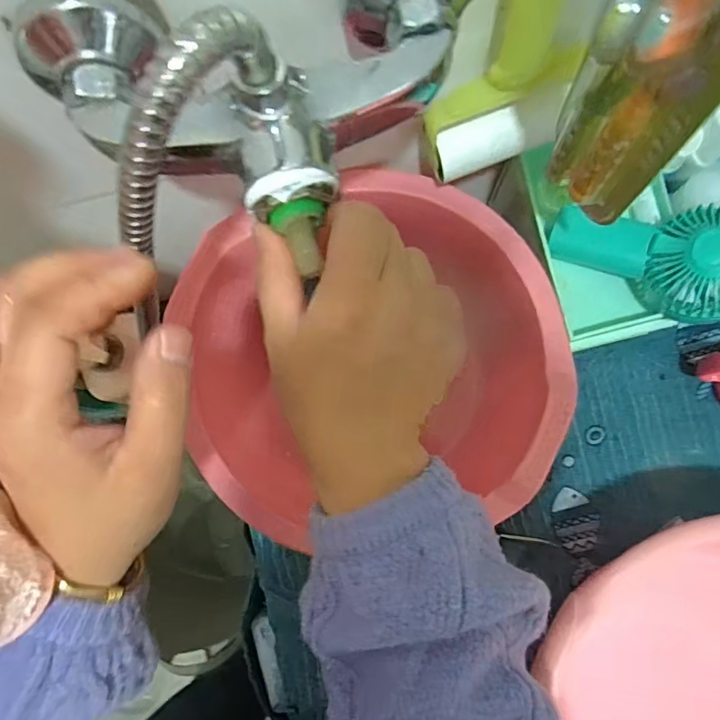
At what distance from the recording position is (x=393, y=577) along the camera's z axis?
0.681 feet

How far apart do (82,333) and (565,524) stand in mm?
432

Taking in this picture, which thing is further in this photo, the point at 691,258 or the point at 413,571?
the point at 691,258

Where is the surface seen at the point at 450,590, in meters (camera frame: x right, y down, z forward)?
(0.037, 0.094, 0.200)

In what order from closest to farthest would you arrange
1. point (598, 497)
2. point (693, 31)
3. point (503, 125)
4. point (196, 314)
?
point (693, 31) < point (503, 125) < point (196, 314) < point (598, 497)

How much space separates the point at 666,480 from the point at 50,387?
1.632 ft

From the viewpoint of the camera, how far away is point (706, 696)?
0.489 meters

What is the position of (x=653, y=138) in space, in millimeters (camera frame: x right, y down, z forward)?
(128, -95, 227)

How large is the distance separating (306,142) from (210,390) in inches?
8.60

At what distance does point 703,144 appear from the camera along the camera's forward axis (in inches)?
15.01

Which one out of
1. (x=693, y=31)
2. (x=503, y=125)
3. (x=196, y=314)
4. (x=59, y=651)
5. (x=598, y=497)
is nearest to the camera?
(x=693, y=31)

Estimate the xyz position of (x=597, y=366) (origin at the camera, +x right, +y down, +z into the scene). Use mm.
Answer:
(227, 8, 482)

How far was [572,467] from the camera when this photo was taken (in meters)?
0.468

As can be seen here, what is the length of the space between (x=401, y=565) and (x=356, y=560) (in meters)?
0.020

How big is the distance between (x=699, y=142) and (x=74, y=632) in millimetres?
489

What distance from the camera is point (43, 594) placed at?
0.190 meters

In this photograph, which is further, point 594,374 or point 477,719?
point 594,374

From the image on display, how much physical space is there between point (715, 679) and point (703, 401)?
0.951ft

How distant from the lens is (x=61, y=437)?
0.180m

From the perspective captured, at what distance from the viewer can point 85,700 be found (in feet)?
0.673

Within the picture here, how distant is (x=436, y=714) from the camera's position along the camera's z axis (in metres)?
0.201

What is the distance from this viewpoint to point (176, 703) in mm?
633

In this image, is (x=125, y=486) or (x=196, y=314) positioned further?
(x=196, y=314)
